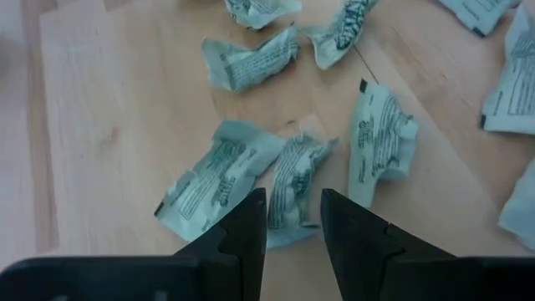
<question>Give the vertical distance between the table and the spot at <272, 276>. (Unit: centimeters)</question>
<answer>0.0 cm</answer>
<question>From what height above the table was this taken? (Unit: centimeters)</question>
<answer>11.3 cm</answer>
